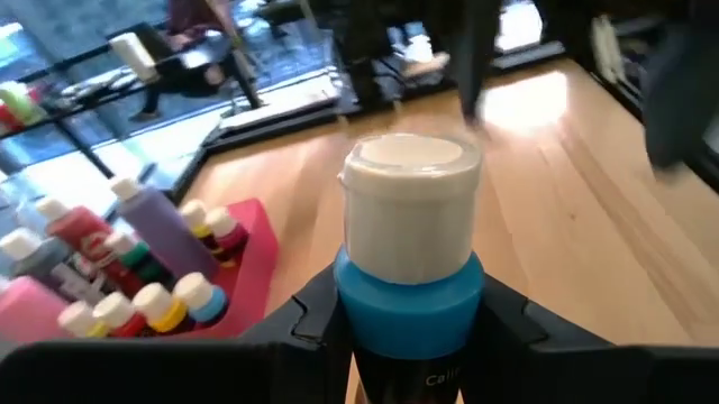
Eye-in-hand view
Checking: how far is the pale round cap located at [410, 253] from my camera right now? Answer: Approx. 6.3 centimetres
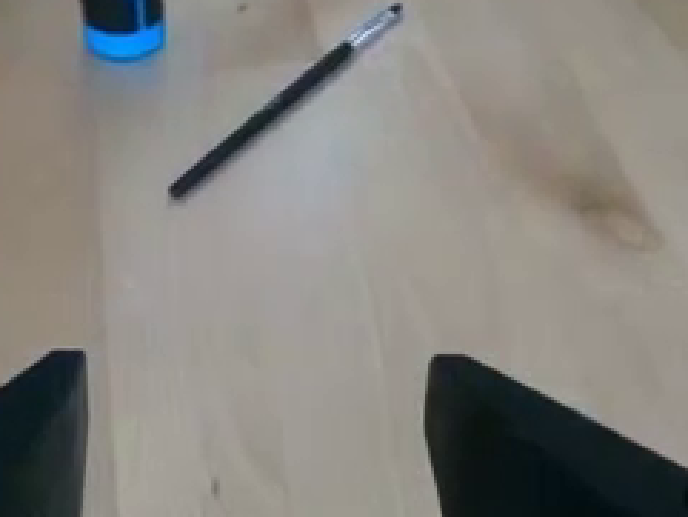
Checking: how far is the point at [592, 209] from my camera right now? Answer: Approx. 33.8 centimetres
